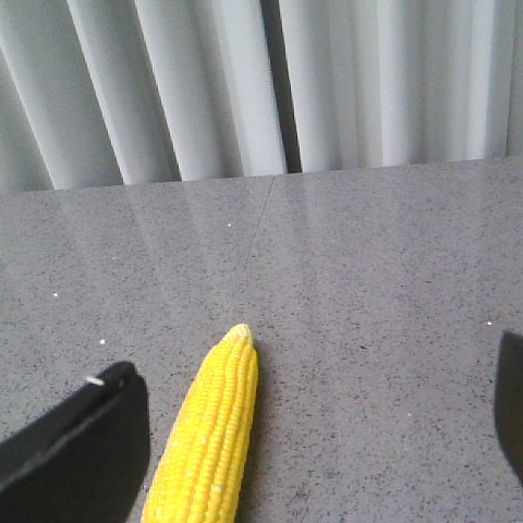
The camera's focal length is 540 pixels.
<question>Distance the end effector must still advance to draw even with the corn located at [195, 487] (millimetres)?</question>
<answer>Around 132 millimetres to go.</answer>
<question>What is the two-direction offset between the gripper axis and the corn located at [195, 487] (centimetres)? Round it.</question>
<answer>It's 7 centimetres to the left and 15 centimetres down.</answer>
